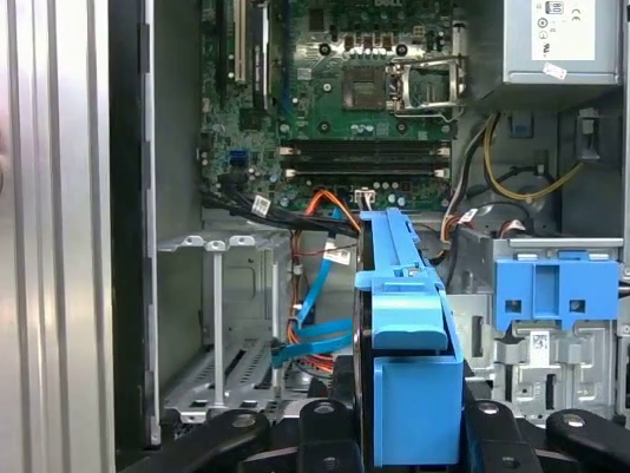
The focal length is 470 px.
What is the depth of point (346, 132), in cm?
45.7
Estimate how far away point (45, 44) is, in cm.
46.9
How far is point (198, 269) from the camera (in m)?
0.460
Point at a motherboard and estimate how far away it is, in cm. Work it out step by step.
Location: (332, 67)
Opposite edges: (203, 82), (460, 86)
Apparent size = √((460 - 203)² + (86 - 82)²) = 257 px
Physical size ≈ 24.7 cm
Depth = focal length · physical size / apparent size = 470 · 24.7 / 257 = 45.2 cm
